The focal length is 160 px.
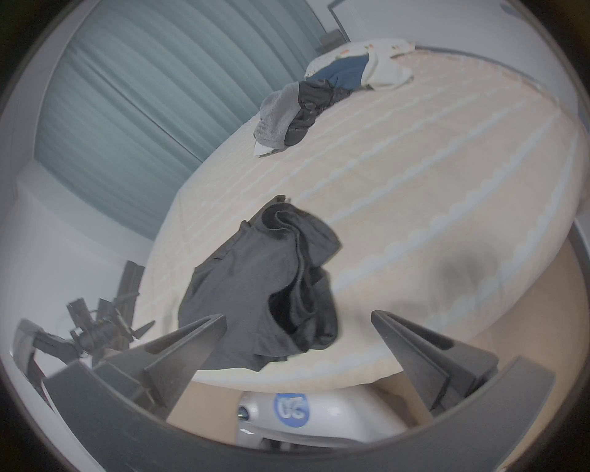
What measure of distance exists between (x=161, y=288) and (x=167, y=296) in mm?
99

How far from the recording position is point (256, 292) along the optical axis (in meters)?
0.201

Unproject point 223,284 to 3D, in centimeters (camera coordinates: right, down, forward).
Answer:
(-11.7, 7.9, 24.5)

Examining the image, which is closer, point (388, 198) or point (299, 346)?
point (299, 346)

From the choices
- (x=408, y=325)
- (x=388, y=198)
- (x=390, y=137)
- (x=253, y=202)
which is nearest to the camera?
(x=408, y=325)

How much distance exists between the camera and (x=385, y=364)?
0.342ft

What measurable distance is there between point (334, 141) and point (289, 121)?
0.469 ft

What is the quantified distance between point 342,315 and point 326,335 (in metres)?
0.025

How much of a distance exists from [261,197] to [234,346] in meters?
0.270

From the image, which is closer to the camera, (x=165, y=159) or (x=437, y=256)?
(x=437, y=256)

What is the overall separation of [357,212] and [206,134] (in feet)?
5.552

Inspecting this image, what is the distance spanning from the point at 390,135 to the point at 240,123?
1.528 m

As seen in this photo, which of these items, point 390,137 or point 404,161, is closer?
point 404,161

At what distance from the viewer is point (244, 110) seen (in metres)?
1.180

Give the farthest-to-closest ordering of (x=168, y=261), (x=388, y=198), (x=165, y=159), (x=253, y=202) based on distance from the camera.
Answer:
(x=165, y=159), (x=168, y=261), (x=253, y=202), (x=388, y=198)

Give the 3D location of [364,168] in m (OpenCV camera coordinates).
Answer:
(0.102, -0.099, 0.212)

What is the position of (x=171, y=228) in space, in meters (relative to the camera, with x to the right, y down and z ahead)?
(-0.682, -0.044, 0.743)

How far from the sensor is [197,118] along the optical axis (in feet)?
3.630

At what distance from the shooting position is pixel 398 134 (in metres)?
0.204

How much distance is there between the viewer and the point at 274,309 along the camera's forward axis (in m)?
0.167

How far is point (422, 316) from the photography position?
10.4 centimetres

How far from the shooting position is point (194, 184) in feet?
2.895

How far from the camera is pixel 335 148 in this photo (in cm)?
26.9
